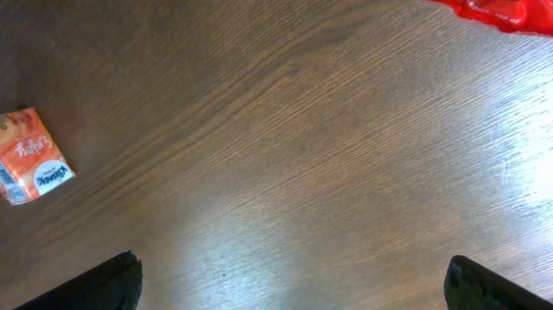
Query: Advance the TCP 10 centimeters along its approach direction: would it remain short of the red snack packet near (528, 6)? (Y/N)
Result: N
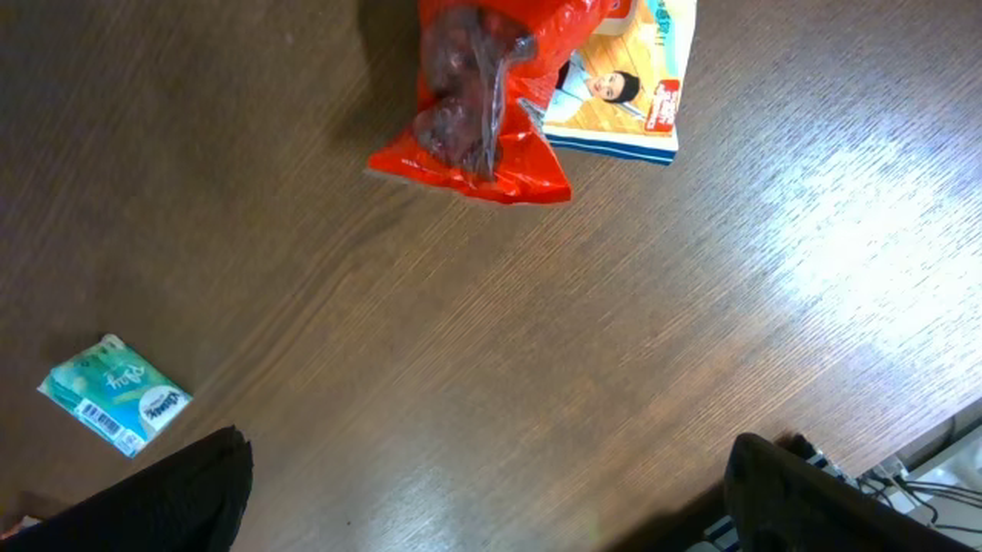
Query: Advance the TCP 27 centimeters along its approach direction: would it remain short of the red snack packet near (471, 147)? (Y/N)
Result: N
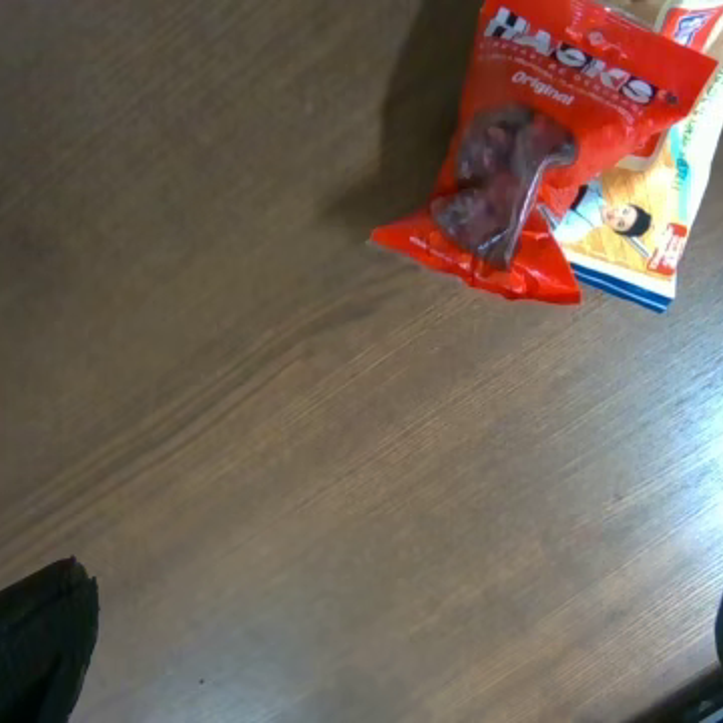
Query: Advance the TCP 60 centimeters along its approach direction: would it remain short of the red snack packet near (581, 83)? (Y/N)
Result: N
